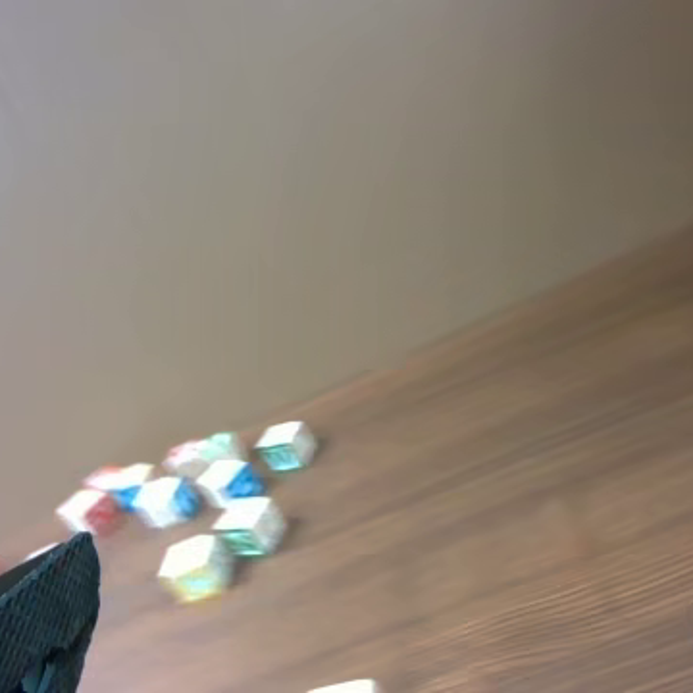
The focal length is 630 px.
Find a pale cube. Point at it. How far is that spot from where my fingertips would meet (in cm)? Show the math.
Where the fingertips would meet: at (398, 574), depth: about 9.5 cm
Pale cube: at (287, 443), depth: about 52.8 cm
Ahead = object depth - fingertip depth = 52.8 - 9.5 = 43.3 cm
Right of the fingertips: about -9.4 cm
Down from the fingertips: about 4.8 cm
Total distance = sqrt(ahead^2 + right^2 + down^2) = sqrt(43.3^2 + (-9.4)^2 + 4.8^2) = 44.6 cm
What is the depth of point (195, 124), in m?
0.55
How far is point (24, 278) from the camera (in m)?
0.58
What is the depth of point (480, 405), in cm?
49.9
